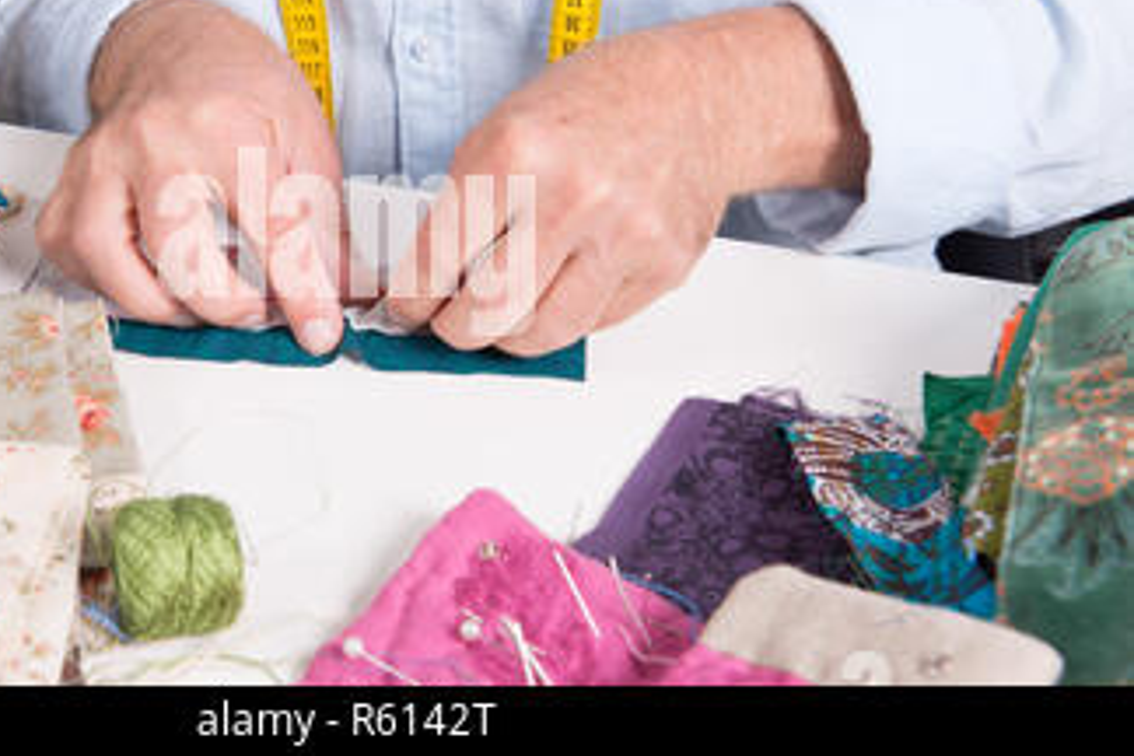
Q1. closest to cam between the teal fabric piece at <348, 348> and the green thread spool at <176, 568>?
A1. green thread spool

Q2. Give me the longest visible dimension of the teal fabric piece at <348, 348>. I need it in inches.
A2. 6.2

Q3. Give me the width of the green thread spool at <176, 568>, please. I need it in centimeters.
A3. 3.9

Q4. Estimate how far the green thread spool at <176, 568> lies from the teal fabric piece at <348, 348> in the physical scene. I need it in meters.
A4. 0.137

